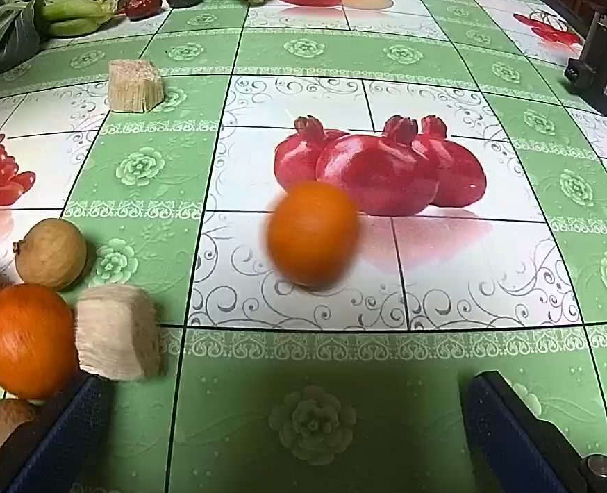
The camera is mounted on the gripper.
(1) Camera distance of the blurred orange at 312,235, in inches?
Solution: I'd say 4 inches.
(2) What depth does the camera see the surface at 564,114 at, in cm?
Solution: It's roughly 21 centimeters from the lens.
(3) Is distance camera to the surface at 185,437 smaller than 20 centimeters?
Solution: Yes
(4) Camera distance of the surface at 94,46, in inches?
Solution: Somewhere near 9 inches.
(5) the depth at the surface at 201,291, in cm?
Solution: 13 centimeters.
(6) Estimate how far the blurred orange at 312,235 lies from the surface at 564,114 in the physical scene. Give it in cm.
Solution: I'd say 19 centimeters.
